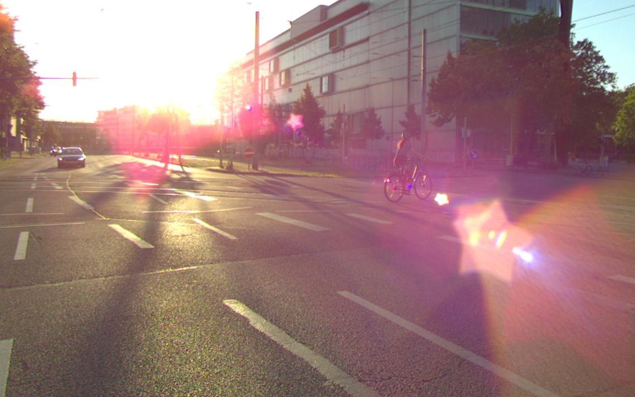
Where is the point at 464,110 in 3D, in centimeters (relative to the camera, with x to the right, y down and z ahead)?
(1339, -774, 4972)

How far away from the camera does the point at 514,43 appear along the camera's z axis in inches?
2203

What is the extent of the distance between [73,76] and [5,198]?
1956 centimetres

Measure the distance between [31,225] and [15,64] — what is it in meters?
30.9

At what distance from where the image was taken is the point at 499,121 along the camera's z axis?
60315 millimetres

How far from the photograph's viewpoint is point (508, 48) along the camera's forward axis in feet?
206

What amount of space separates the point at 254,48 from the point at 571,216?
22.9 metres

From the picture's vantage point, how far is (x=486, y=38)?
64.6m

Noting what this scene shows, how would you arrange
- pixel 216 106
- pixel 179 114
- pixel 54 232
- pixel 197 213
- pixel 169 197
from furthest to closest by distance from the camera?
pixel 179 114 → pixel 216 106 → pixel 169 197 → pixel 197 213 → pixel 54 232

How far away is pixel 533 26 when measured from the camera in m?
54.6

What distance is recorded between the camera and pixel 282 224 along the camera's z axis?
1047cm

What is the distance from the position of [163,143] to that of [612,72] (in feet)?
156

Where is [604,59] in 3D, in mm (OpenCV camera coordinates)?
(29346, -13783, 55374)

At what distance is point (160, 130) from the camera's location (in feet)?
207

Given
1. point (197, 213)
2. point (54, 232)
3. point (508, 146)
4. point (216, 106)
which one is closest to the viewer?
point (54, 232)

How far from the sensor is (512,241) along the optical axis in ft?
27.7

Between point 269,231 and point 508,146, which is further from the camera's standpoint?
point 508,146

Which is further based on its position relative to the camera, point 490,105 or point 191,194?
point 490,105

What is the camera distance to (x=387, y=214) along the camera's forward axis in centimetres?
1165

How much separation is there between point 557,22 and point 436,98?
16196 mm

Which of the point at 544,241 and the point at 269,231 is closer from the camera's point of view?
the point at 544,241

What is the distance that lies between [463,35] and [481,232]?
5891 cm

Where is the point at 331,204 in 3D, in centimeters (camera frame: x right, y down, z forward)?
(35, 14, 1357)
